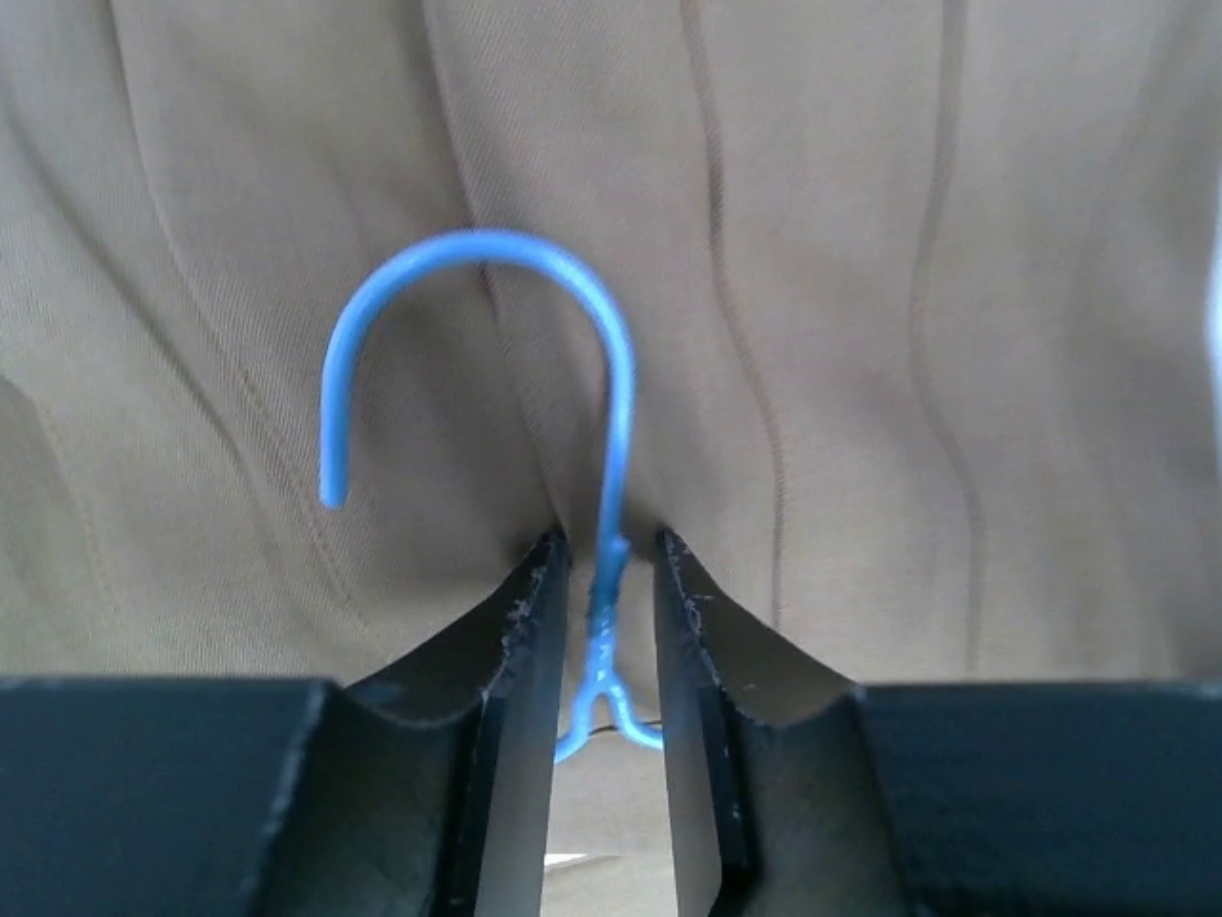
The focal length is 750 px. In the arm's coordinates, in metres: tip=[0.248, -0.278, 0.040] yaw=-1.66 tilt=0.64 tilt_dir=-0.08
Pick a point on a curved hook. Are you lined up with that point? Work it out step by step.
Curved hook: pixel (464, 247)
Spot straight below the gripper: (606, 551)
Gap right in the picture ≈ -0.024 m
Gap up in the picture ≈ 0.058 m
Picture right, in the arm's axes = (cos(yaw), sin(yaw)) = (cos(-1.66), sin(-1.66)) = (-0.089, -0.996)
Picture up, in the arm's axes = (-sin(yaw), cos(yaw)) = (0.996, -0.089)
Move = gap right × picture right + gap up × picture up = -0.024 × (-0.089, -0.996) + 0.058 × (0.996, -0.089) = (0.060, 0.019) m
Target = tip + move = (0.248, -0.278) + (0.060, 0.019) = (0.308, -0.259) m
Distance to move = √(0.060² + 0.019²) = 0.063 m
Lined up (within 0.02 m)? 0.063 ≥ 0.02, so no
